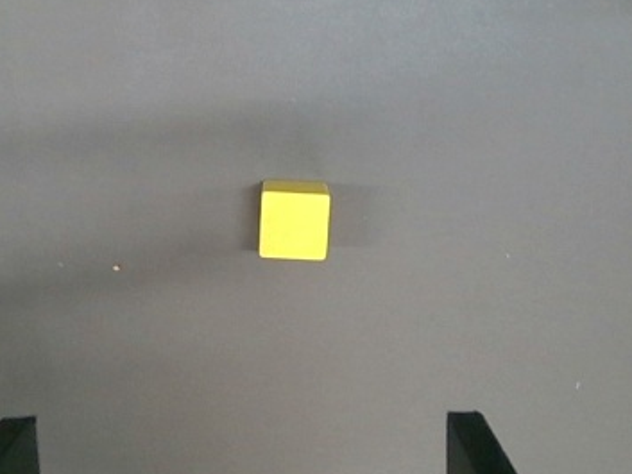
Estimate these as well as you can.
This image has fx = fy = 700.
0.8 m forward along the gripper axis — would that still leave it short of the small bright yellow cube-like block at (294,206)? (Y/N)
N
L/R offset to the small bright yellow cube-like block at (294,206) from the tips? Answer in m.
right: 0.018 m
